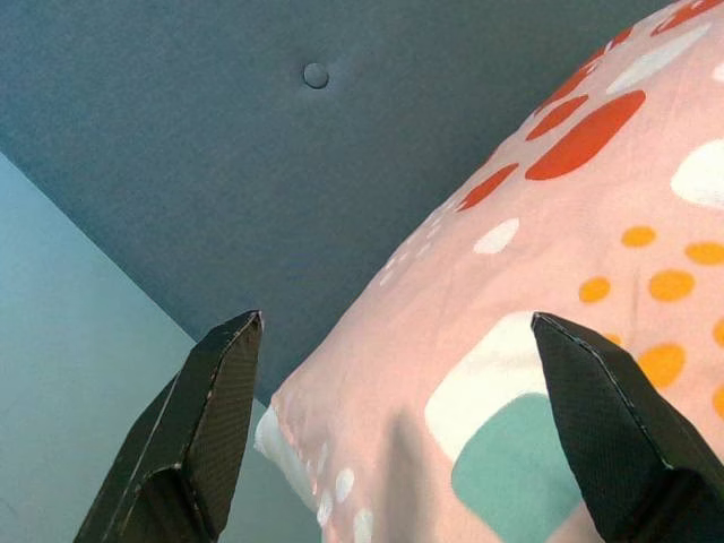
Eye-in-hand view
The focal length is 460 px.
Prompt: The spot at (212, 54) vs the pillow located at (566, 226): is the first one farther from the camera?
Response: yes

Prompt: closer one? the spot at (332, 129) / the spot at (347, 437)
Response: spot at (347, 437)

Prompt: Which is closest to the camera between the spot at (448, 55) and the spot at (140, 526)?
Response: spot at (140, 526)

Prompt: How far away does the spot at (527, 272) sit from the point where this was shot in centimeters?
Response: 19.5

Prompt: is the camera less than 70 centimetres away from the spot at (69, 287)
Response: yes

